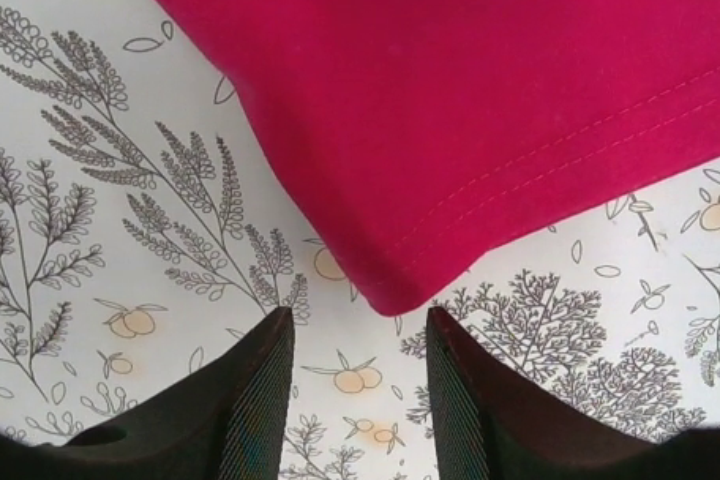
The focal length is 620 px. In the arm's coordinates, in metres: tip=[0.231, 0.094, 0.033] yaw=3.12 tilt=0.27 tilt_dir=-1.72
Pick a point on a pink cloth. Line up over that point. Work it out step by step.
Pink cloth: at (474, 46)
Where the gripper would land: (356, 278)
Gap right in the picture: about 0.026 m
Gap up in the picture: about 0.060 m
Picture right, in the arm's axes = (cos(yaw), sin(yaw)) = (cos(3.12), sin(3.12)) = (-1.000, 0.022)
Picture up, in the arm's axes = (-sin(yaw), cos(yaw)) = (-0.022, -1.000)
Move = gap right * picture right + gap up * picture up = 0.026 * (-1.000, 0.022) + 0.060 * (-0.022, -1.000) = (-0.027, -0.059) m
Target = tip + move = (0.231, 0.094) + (-0.027, -0.059) = (0.204, 0.035) m
Length of the move = sqrt((-0.027)^2 + (-0.059)^2) = 0.065 m
Lined up already (within 0.02 m)? 0.065 >= 0.02, so no
